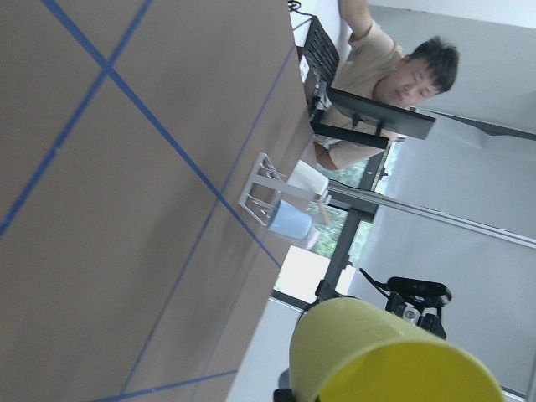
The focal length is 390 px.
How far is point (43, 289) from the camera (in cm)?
39.8
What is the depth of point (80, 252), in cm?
42.9
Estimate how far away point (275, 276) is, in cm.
102.3
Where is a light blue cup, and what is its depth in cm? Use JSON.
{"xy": [289, 218], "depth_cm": 84.3}
